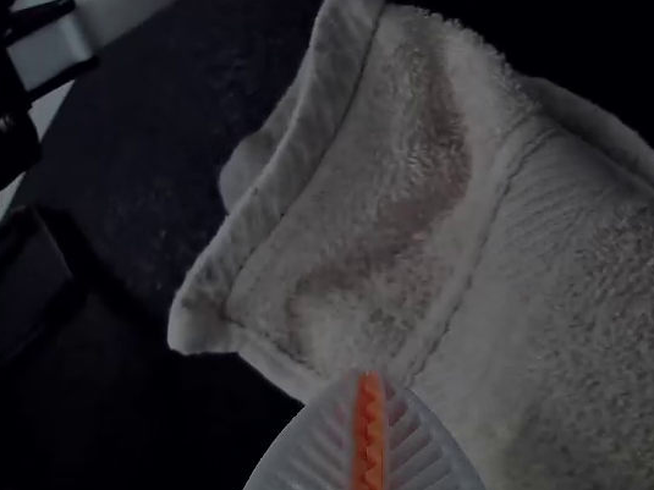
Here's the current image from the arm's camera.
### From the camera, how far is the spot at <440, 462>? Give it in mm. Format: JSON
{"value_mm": 108}

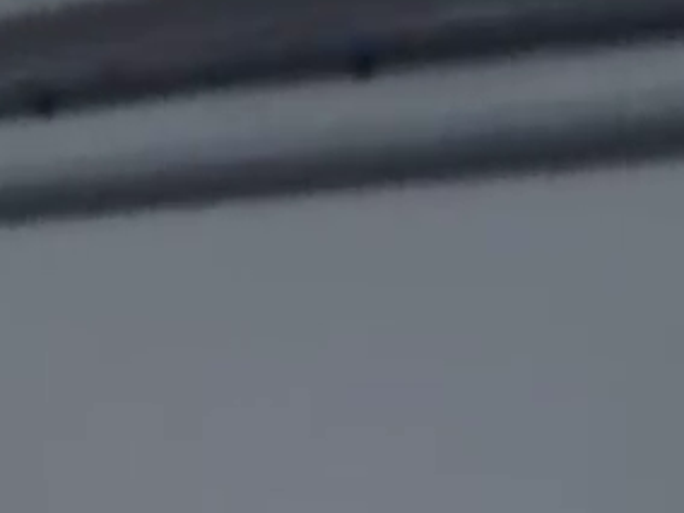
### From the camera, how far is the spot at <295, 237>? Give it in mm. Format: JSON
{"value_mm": 3987}

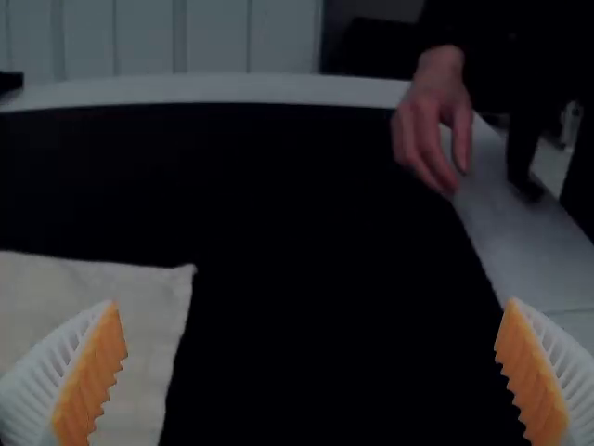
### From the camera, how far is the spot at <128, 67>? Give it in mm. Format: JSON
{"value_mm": 3183}

